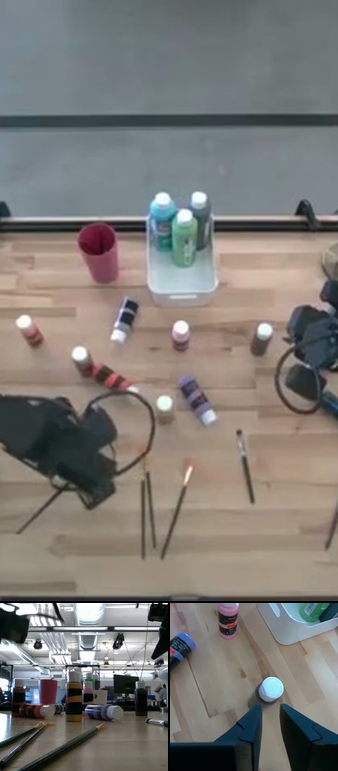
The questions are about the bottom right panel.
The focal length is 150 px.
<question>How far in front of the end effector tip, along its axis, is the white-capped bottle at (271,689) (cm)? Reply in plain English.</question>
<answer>The remaining forward travel before the fingers are even with the white-capped bottle at (271,689) is 6.9 cm.</answer>
